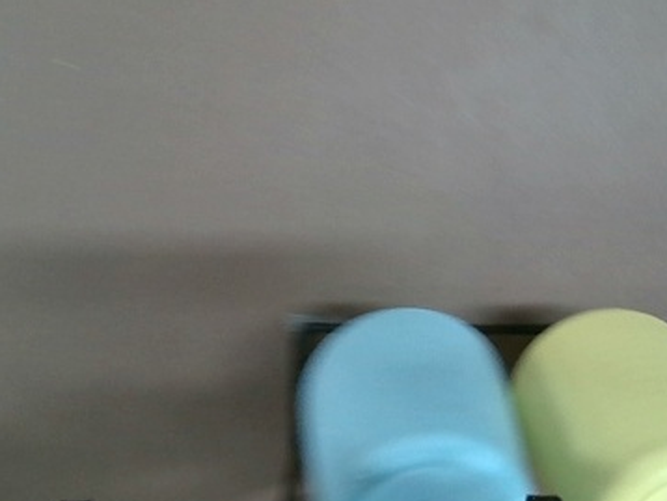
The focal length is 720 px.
[INFO] depth to point 319,384: 24.6 centimetres
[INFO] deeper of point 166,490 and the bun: not in view
[INFO] real distance point 276,464 to point 6,457: 13.3 centimetres
[INFO] estimated depth of the light blue cup located at 410,475: 19.1 centimetres
[INFO] the yellow cup depth from viewpoint: 17.7 centimetres
